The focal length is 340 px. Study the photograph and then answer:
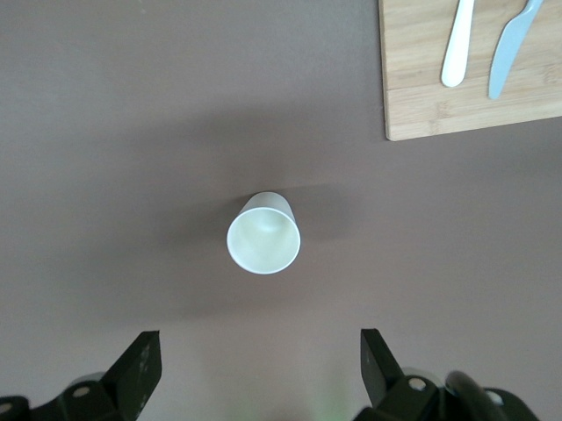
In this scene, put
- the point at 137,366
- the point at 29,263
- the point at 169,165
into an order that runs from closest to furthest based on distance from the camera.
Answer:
the point at 137,366
the point at 169,165
the point at 29,263

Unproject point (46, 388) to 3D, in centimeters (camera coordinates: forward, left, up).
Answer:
(54.0, 37.8, -28.4)

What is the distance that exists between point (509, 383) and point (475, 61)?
48.6 cm

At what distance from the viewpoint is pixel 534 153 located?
38.9 centimetres

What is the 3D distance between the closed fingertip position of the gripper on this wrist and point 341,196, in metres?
0.274

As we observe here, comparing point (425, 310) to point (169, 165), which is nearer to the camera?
point (169, 165)

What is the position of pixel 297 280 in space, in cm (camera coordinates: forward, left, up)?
(45.8, -1.9, -9.2)

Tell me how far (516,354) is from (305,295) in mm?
336

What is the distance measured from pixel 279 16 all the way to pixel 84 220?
0.336 metres

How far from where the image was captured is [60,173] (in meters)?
0.405

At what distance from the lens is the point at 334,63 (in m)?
0.357

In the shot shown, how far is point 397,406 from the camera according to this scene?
3.69 inches

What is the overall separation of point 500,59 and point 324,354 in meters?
0.436

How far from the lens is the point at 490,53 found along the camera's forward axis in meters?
0.345

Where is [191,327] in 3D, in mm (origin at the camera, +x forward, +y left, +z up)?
(491, 132, -168)

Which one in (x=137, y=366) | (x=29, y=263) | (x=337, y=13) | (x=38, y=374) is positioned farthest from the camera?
(x=38, y=374)

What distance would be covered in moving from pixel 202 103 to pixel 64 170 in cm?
19.0

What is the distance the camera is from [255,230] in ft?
1.377

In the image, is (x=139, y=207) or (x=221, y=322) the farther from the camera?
(x=221, y=322)

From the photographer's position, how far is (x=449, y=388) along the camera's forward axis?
109 millimetres

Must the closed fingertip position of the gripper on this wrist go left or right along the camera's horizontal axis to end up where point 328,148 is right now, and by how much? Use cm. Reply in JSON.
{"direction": "right", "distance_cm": 6.3}

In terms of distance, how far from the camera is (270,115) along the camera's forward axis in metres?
0.378

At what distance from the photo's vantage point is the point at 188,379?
52.9 cm

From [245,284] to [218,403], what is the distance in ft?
0.773

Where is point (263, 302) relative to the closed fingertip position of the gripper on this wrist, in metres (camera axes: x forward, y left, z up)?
(0.309, 0.016, -0.066)

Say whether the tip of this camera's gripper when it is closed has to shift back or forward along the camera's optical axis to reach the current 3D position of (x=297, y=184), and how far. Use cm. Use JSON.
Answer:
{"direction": "forward", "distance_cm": 24.4}

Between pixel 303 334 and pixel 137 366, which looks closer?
pixel 137 366
